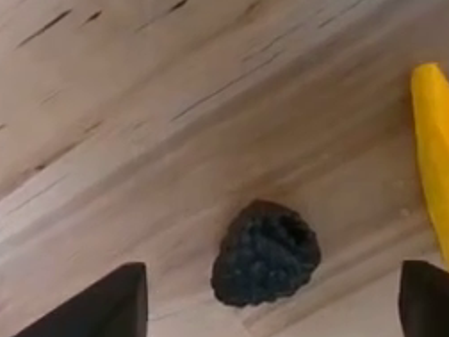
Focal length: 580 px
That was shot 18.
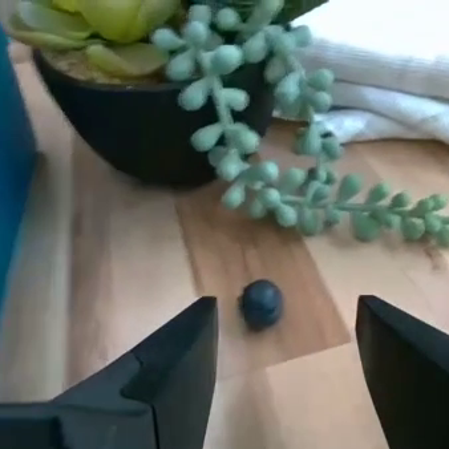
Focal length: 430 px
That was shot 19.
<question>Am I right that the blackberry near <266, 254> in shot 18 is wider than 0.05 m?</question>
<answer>nope</answer>
